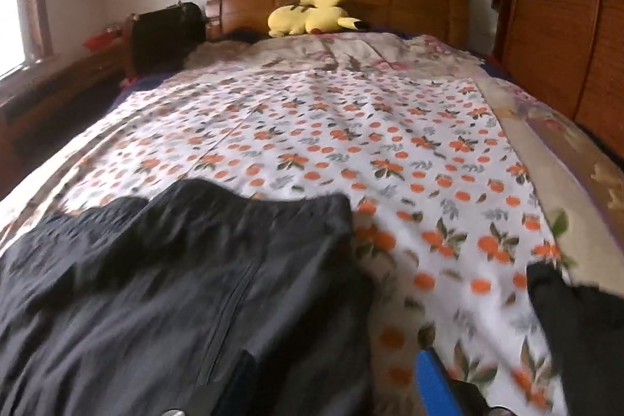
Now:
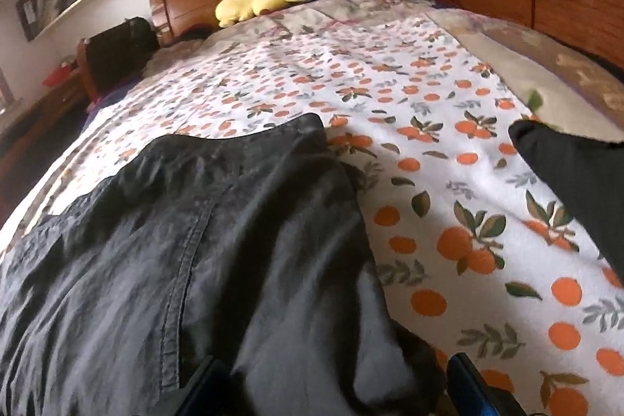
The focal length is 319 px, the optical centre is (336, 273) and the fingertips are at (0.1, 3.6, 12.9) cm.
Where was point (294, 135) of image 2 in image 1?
[323, 228]
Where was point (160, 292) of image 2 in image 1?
[179, 399]
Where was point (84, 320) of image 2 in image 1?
[100, 390]
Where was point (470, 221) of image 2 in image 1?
[465, 365]
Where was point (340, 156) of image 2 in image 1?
[361, 260]
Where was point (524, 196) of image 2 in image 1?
[521, 344]
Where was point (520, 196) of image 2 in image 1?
[517, 343]
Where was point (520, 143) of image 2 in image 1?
[533, 293]
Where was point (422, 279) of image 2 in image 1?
out of view
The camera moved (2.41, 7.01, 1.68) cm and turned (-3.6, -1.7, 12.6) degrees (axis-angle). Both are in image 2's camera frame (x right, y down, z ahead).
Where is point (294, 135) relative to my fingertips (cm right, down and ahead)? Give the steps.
In image 1: (323, 228)
Lens distortion: too large to triangulate
Estimated depth ≈ 26.7 cm
Right of the camera ≈ -3.8 cm
Down from the camera ≈ -12.4 cm
From the fingertips = (right, down, depth) - fingertips = (-3.8, -12.4, 26.7) - (0.1, 3.6, 12.9) = (-3.9, -16.0, 13.8) cm
Between the fingers? no
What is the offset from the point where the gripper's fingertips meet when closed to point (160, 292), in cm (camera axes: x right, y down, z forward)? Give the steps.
In image 1: (179, 399)
Lens distortion: too large to triangulate
Estimated depth ≈ 15.0 cm
Right of the camera ≈ -9.3 cm
Down from the camera ≈ 1.0 cm
From the fingertips = (right, down, depth) - fingertips = (-9.3, 1.0, 15.0) - (0.1, 3.6, 12.9) = (-9.4, -2.6, 2.1) cm
Between the fingers? no
